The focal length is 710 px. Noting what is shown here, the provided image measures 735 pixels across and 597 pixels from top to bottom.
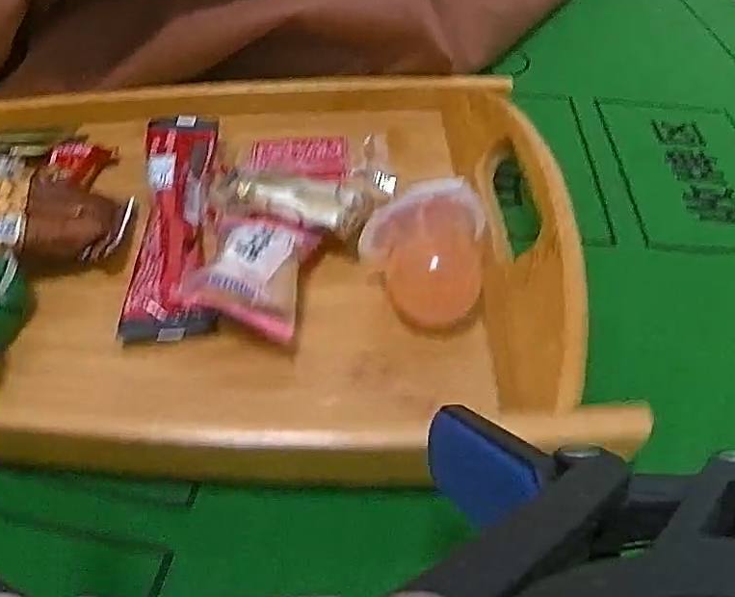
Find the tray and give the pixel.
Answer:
[317,437]

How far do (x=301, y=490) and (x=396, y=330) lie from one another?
0.233 feet

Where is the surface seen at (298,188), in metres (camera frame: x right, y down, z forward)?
(-0.028, -0.045, 0.291)

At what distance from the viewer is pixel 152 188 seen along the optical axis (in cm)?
30.3

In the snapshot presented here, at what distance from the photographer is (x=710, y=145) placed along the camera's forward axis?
15.34 inches

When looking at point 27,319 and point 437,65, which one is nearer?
point 27,319

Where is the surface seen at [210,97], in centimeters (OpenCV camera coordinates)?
(-8.6, -11.3, 38.7)

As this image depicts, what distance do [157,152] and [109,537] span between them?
7.58 inches

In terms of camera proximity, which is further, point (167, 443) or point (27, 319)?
point (27, 319)

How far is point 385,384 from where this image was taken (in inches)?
9.53

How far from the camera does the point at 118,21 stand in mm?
381

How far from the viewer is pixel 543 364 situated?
8.87 inches

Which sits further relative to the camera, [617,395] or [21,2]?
[21,2]

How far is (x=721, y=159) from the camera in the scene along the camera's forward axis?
0.378 metres

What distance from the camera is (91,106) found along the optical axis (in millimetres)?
387

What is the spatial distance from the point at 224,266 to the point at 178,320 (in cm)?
2.7

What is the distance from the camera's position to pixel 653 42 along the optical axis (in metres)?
0.520

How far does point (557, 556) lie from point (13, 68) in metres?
0.426
